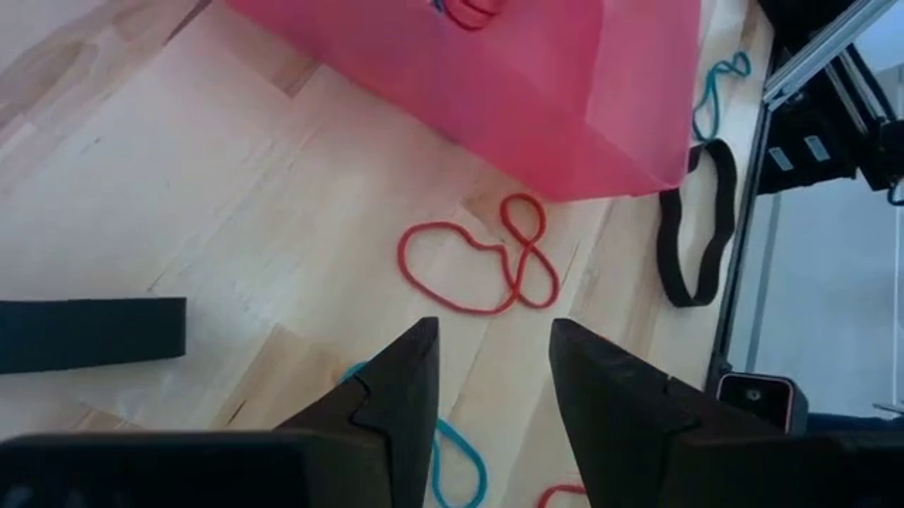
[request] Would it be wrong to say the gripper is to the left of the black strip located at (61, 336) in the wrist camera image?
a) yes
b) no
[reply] a
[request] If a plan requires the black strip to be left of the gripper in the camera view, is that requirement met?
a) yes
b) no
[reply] a
